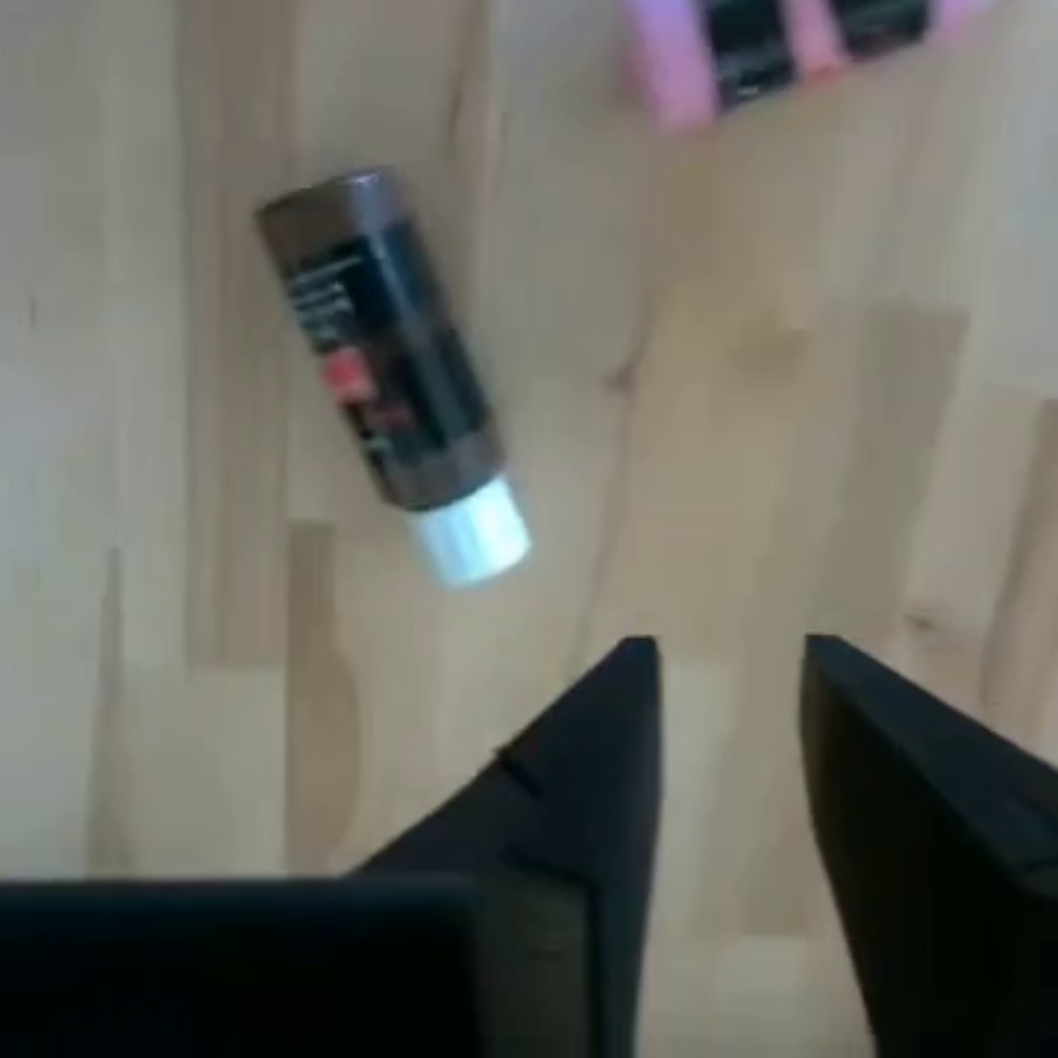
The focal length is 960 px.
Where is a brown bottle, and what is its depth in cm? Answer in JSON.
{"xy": [342, 233], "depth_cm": 20.8}
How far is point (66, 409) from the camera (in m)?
0.243
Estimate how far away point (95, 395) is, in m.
0.243
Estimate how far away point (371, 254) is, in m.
0.212
